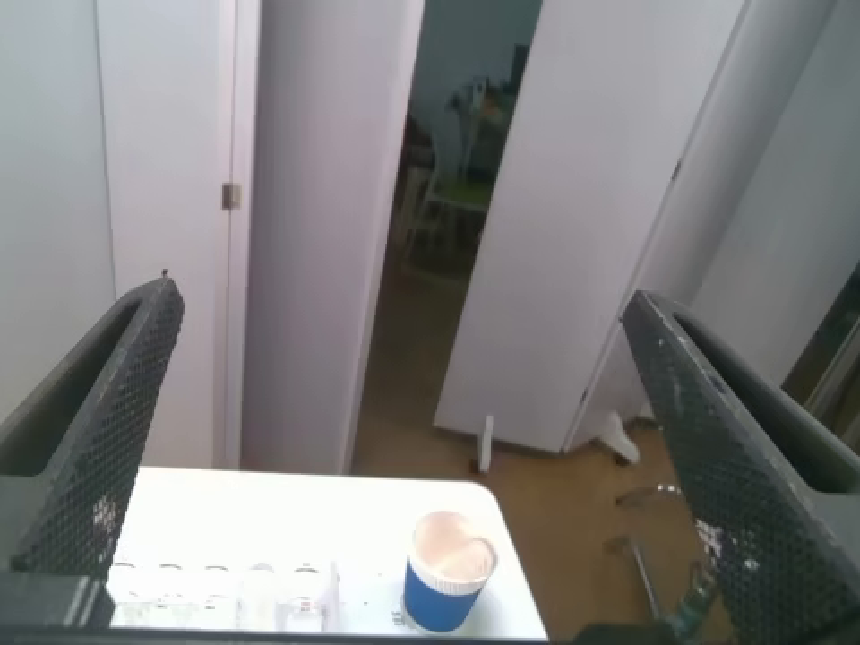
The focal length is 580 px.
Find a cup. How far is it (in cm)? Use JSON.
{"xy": [452, 561], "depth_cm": 48.4}
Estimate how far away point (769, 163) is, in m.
1.562
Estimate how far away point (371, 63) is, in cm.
98.3
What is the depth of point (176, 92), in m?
0.963
